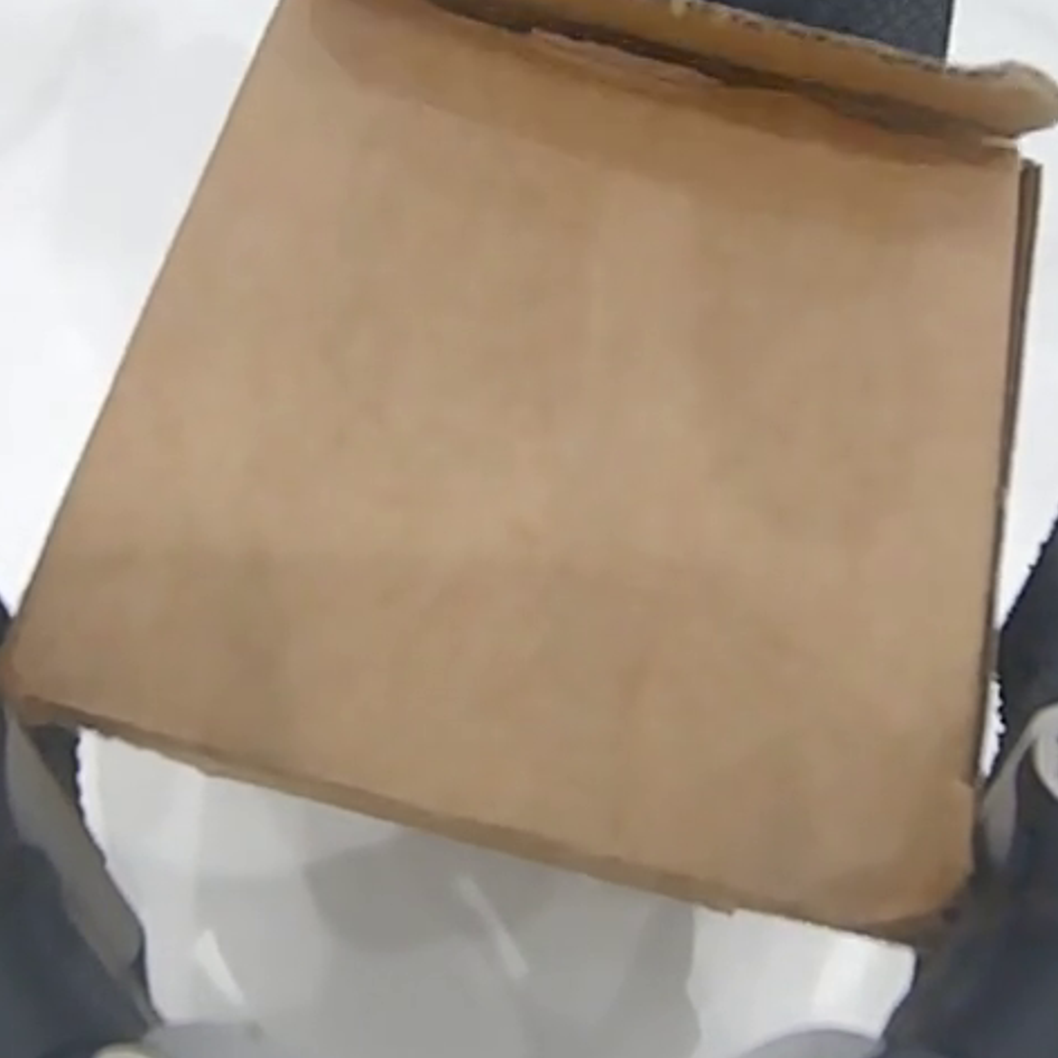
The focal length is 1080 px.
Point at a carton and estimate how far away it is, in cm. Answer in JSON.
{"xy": [543, 476], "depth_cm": 9.3}
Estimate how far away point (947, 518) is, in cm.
9.6
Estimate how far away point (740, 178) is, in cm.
10.8
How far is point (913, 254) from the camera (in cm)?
10.8
